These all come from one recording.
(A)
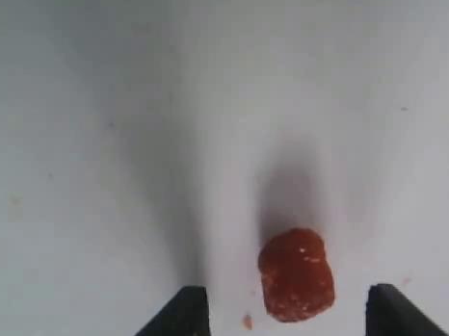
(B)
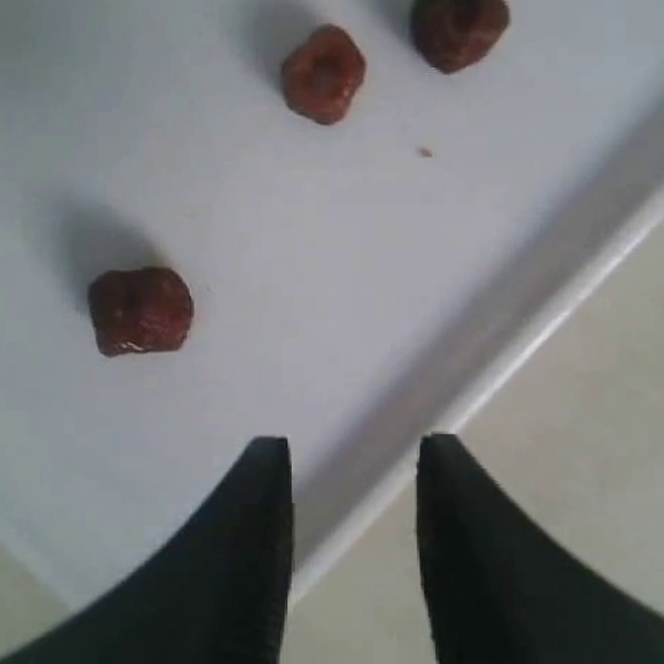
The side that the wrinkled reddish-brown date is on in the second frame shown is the left.
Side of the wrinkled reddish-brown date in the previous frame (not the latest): right.
